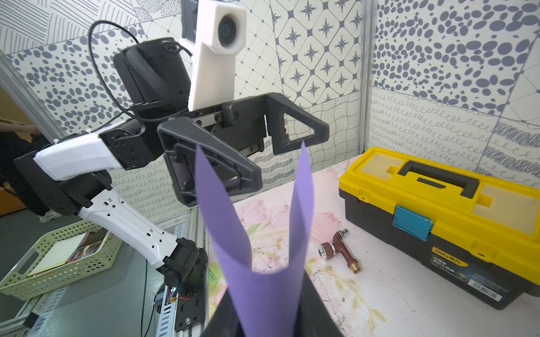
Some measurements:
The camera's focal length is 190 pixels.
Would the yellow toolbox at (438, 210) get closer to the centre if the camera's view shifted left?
No.
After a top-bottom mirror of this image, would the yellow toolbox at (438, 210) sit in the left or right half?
Right.
